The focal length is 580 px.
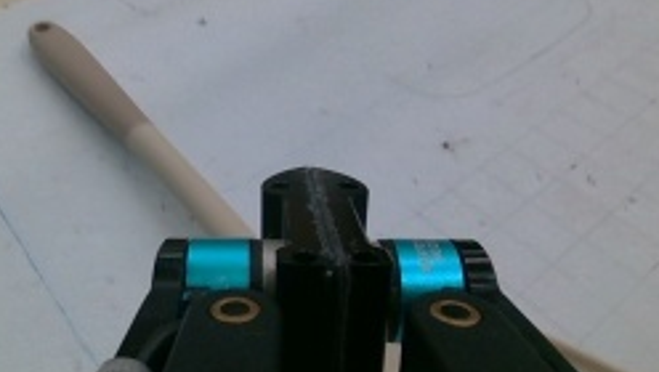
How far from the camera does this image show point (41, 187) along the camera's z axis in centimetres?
23.1

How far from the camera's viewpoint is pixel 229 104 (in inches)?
10.77

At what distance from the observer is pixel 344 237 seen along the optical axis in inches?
3.21

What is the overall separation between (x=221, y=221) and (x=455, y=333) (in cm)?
15.8

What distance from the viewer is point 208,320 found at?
6.7cm

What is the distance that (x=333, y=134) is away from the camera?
0.866 ft

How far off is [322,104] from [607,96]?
5.33 inches

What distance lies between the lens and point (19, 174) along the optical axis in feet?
0.770

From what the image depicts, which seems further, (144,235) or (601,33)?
(601,33)

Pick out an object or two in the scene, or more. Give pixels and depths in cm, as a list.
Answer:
- white gridded mat (623, 139): 27.2 cm
- spatula (128, 126): 23.9 cm

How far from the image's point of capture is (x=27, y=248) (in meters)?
0.209

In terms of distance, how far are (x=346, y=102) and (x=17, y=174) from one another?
0.504 ft

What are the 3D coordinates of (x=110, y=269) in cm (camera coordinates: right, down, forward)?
(-8.2, 3.1, 20.6)

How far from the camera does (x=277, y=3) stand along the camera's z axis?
0.338 meters

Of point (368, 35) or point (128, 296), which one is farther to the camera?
point (368, 35)

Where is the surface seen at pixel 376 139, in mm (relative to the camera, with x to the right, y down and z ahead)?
(20, -21, 263)

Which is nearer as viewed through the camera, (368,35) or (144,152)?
(144,152)
